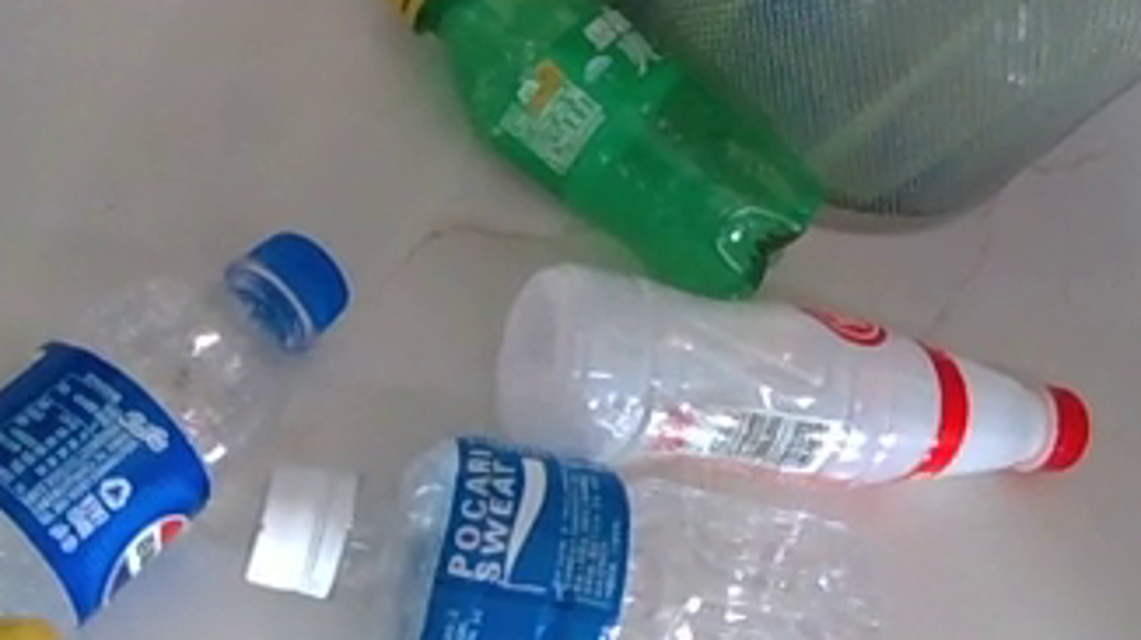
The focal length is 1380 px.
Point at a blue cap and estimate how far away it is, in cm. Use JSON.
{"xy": [288, 281], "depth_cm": 37.7}
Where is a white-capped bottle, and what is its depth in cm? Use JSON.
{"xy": [624, 368], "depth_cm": 37.9}
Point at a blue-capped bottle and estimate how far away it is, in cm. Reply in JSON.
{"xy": [64, 484], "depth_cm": 30.5}
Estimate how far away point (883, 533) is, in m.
0.45
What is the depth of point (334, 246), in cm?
42.5
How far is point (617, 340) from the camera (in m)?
0.38
